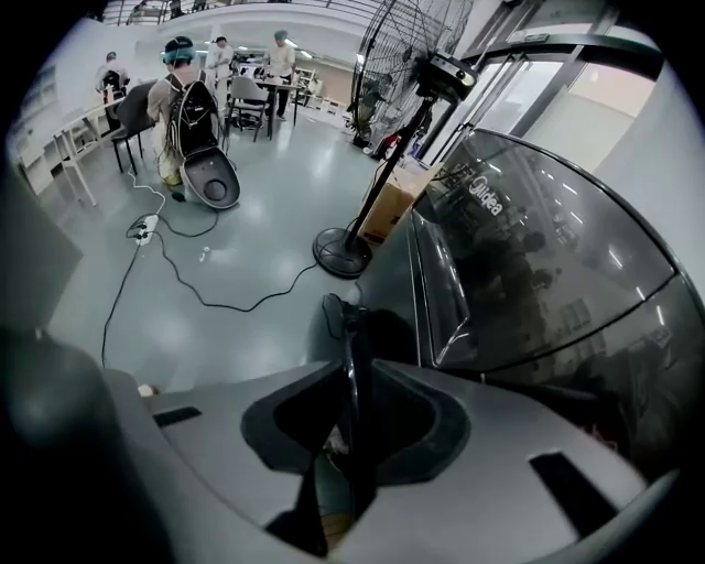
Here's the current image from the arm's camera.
| closer: the spot at pixel <268, 170> or the spot at pixel <361, 153> | The spot at pixel <268, 170> |
| the spot at pixel <282, 148> camera distance | 1.66 m |
| the spot at pixel <218, 367> camera range | 0.53 m |
| the spot at pixel <349, 280> or the spot at pixel <255, 149> nearer camera | The spot at pixel <349, 280> |
